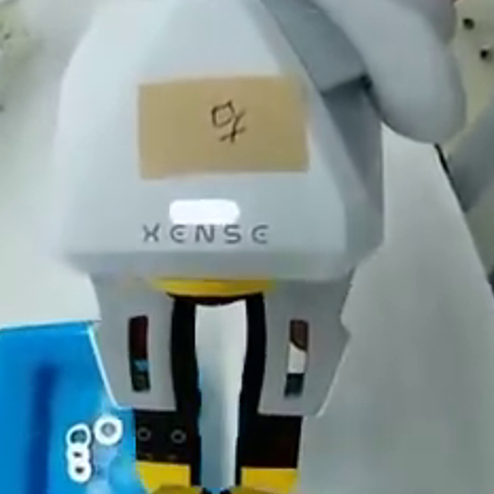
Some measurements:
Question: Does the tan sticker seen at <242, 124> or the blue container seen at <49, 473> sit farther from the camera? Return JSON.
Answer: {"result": "blue container"}

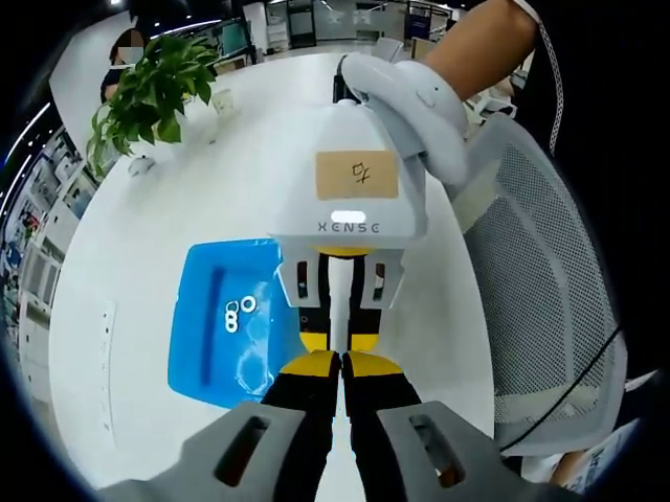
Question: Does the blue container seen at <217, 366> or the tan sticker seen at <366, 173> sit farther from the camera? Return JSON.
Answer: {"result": "blue container"}

